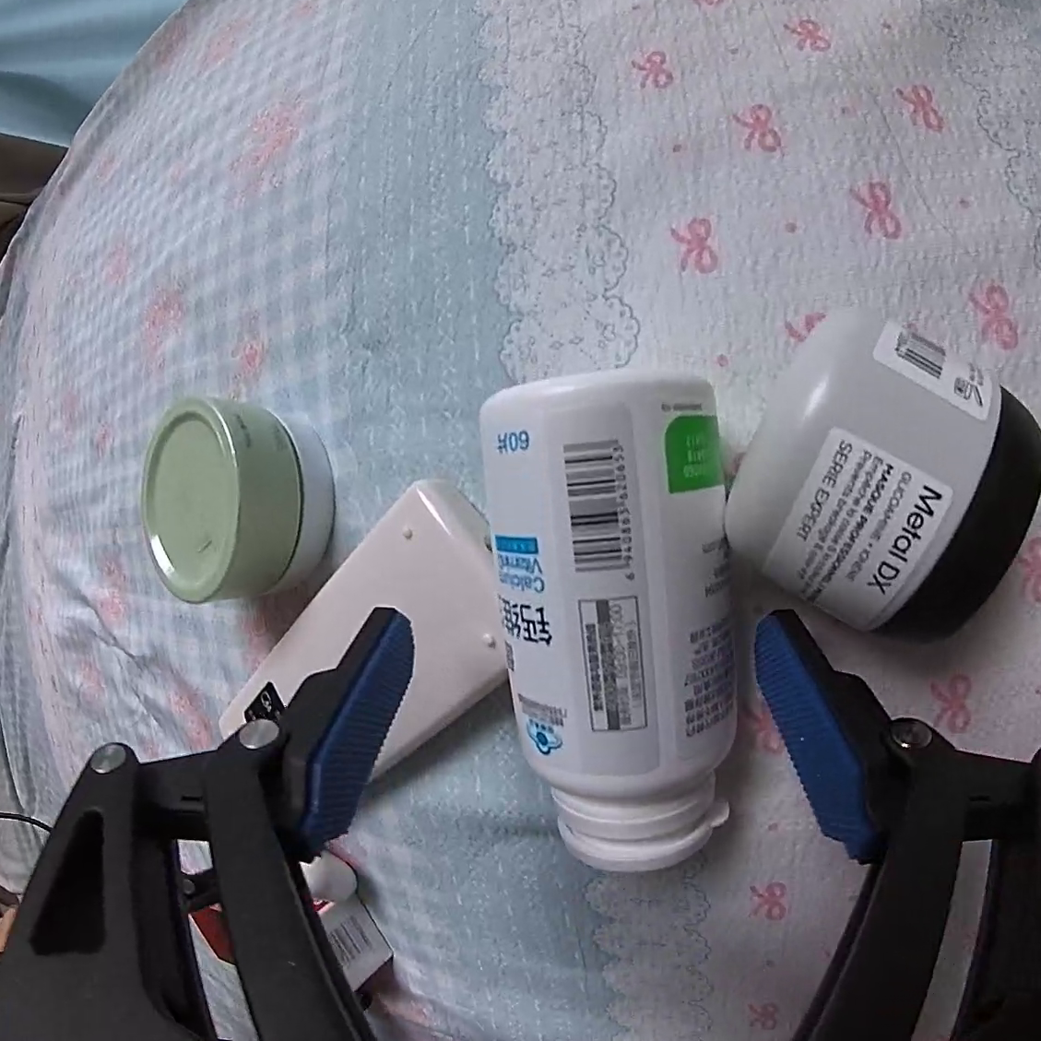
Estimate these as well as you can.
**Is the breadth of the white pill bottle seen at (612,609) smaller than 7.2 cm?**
yes

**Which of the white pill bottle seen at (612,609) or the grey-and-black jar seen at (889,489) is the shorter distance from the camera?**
I'd say the grey-and-black jar.

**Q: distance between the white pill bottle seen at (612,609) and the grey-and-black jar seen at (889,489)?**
approx 5.0 cm

